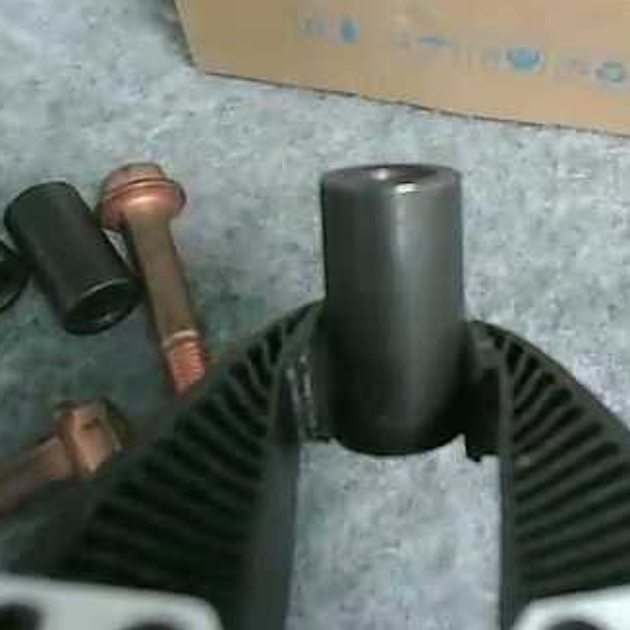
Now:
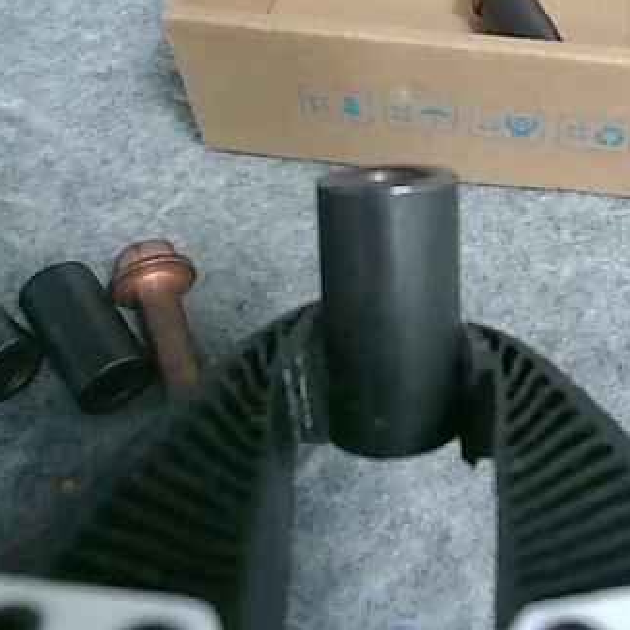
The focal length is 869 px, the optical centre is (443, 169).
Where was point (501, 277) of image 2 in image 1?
[496, 212]
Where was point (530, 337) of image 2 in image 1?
[523, 274]
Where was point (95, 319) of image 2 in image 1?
[82, 242]
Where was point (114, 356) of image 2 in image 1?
[101, 279]
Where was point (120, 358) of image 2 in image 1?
[107, 281]
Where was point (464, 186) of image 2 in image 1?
[461, 120]
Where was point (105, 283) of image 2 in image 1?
[92, 204]
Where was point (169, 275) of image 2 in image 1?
[158, 199]
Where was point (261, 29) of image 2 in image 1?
out of view
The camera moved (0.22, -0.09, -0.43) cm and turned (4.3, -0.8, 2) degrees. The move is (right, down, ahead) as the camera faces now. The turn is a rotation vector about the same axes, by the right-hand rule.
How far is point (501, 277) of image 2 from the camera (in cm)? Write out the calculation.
Match in image 1: (496, 212)
Lens distortion: small
Without the rotation = (496, 212) rotated by (-4.3, 0.8, -2) degrees = (511, 276)
Shift in x = 511 − 501 = 10 px
Pixels from centre = 511 − 443 = 68 px
Depth = (focal length × move right − pixels from centre × move ahead) / shift = (869 × 0.22 − 68 × (-0.43)) / 10 = (191.18 − (-29.24)) / 10 = 220.42 / 10 = 22.0 cm
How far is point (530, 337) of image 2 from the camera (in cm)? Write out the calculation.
Match in image 1: (523, 274)
Lens distortion: small
Without the rotation = (523, 274) rotated by (-4.3, 0.8, -2) degrees = (541, 338)
Shift in x = 541 − 530 = 11 px
Pixels from centre = 541 − 443 = 98 px
Depth = (focal length × move right − pixels from centre × move ahead) / shift = (869 × 0.22 − 98 × (-0.43)) / 11 = (191.18 − (-42.14)) / 11 = 233.32 / 11 = 21.2 cm
